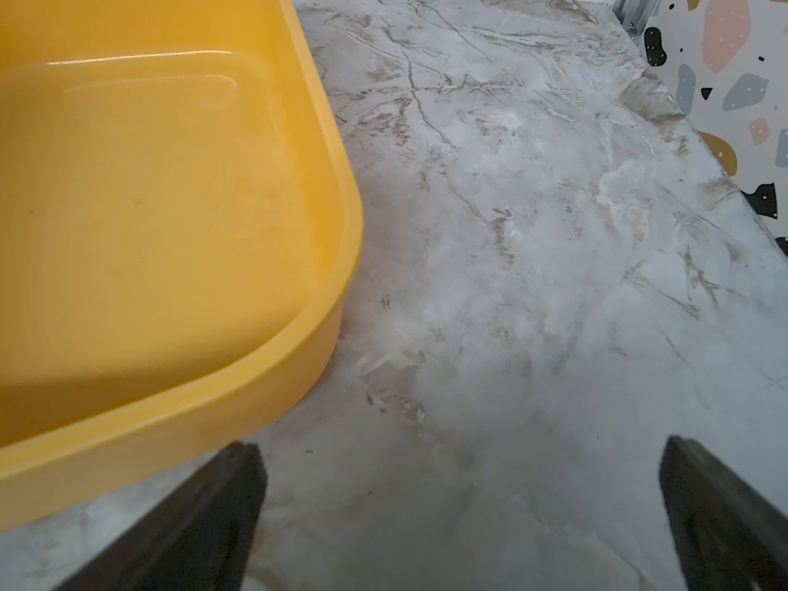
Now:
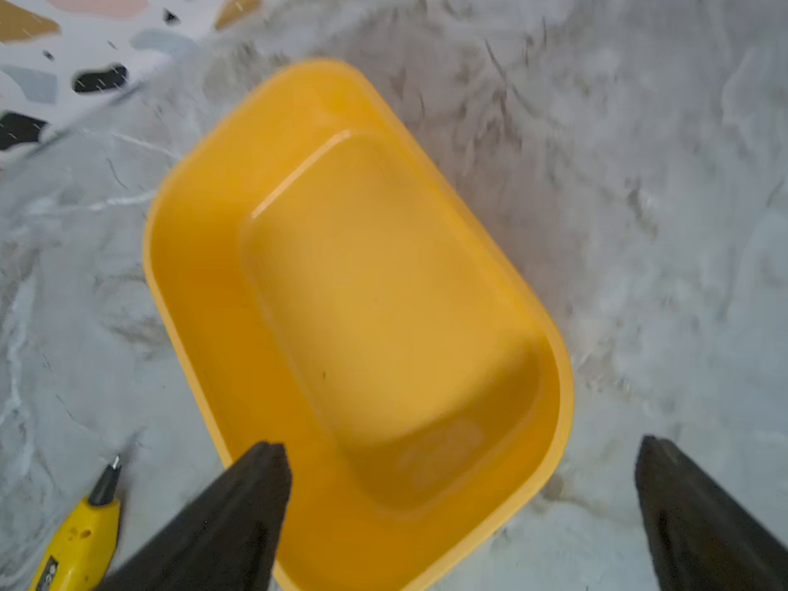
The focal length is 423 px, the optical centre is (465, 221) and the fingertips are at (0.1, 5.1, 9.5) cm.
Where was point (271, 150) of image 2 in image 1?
[126, 7]
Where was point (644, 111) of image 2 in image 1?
[531, 164]
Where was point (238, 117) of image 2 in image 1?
out of view
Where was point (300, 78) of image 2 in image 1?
out of view
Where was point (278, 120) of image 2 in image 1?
out of view
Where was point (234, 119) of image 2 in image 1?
out of view
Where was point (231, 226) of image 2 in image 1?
[6, 58]
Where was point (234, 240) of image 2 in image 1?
out of view
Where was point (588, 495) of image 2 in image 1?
[295, 572]
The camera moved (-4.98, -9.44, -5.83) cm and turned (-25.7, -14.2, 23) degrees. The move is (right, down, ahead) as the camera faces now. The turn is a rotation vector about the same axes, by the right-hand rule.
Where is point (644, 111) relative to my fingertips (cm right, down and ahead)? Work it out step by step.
Match in image 1: (531, 164)
Lens distortion: small
With the camera's turn undone = (531, 164) rotated by (25.7, 14.2, -23) degrees = (588, -122)
Shift in y = -122 - 111 = -233 px
Pixels from centre = -122 - 221 = -343 px
Depth = (focal length * move down - pixels from centre * move ahead) / shift = (423 * (-9.44) - (-343) * (-5.83)) / (-233) = (-3993.12 - 1999.69) / (-233) = -5992.81 / (-233) = 25.7 cm
Right of the camera ~ 10.9 cm
Down from the camera ~ -6.2 cm
From the fingertips = (right, down, depth) - fingertips = (10.9, -6.2, 25.7) - (0.1, 5.1, 9.5) = (10.8, -11.3, 16.2) cm
Would the fingertips close on that exact spot? no
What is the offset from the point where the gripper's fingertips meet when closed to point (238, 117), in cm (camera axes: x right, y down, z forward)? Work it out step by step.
Match in image 1: out of view, so can't triangulate
Depth by eye ~ 25.3 cm
Right of the camera ~ -13.6 cm
Down from the camera ~ -5.8 cm
From the fingertips = (right, down, depth) - fingertips = (-13.6, -5.8, 25.3) - (0.1, 5.1, 9.5) = (-13.7, -10.9, 15.8) cm
Would the fingertips close on that exact spot? no
